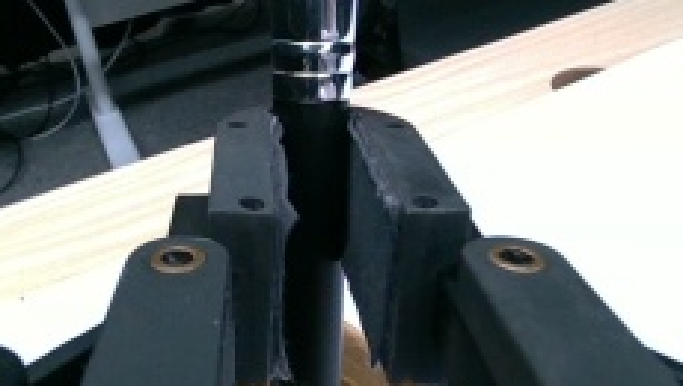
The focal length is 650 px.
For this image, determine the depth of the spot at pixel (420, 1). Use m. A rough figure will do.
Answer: 1.0
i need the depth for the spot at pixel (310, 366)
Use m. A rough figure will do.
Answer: 0.1
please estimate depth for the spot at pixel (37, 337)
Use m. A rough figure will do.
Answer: 0.2
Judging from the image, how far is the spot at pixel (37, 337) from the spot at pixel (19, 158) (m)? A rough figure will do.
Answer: 1.4
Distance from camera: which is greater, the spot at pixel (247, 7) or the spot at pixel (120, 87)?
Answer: spot at pixel (247, 7)
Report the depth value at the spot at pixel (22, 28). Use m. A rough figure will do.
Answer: 1.6
